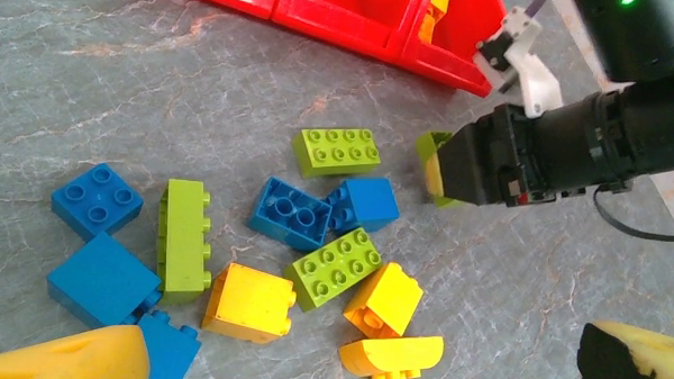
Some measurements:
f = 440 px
Operator: If I nudge the narrow lime green brick at pixel (183, 225) horizontally to increase its separation from the gripper, does it move left or right?
[1] left [2] right
Robot: 1
Operator: From the wrist camera's view, on which side of the gripper, right or left, could another object sit without sharing the narrow lime green brick at pixel (183, 225)'s side?
[1] right [2] left
Robot: 1
Operator: Are both of these false from the camera's view: 'the yellow square brick at pixel (251, 299) is right of the gripper' and 'the gripper is left of the yellow square brick at pixel (251, 299)'?
[1] no [2] yes
Robot: 2
Operator: If the items were numbered upward starting from the bottom of the picture, which of the narrow lime green brick at pixel (183, 225) or the yellow square brick at pixel (251, 299) gets the larger number?
[1] the yellow square brick [2] the narrow lime green brick
Robot: 2
